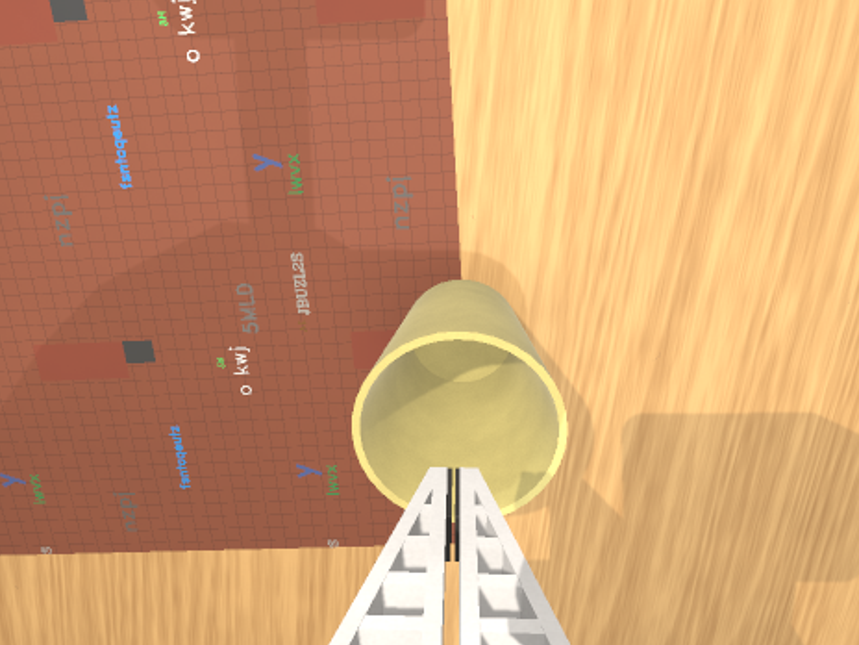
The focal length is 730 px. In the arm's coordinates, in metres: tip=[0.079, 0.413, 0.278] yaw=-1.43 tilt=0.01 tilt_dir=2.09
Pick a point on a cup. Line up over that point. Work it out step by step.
Cup: at (460, 401)
Spot straight below the gripper: (462, 251)
Gap right in the image ≈ 0.000 m
Gap up in the image ≈ -0.068 m
Image right, in the arm's axes = (cos(yaw), sin(yaw)) = (cos(-1.43), sin(-1.43)) = (0.140, -0.990)
Image up, in the arm's axes = (-sin(yaw), cos(yaw)) = (0.990, 0.140)
Move = gap right × image right + gap up × image up = 0.000 × (0.140, -0.990) + (-0.068) × (0.990, 0.140) = (-0.067, -0.010) m
Goal = tip + move = (0.079, 0.413) + (-0.067, -0.010) = (0.012, 0.403) m
Length of the move = √((-0.067)² + (-0.010)²) = 0.068 m
Already lined up (within 0.02 m)? 0.068 ≥ 0.02, so no
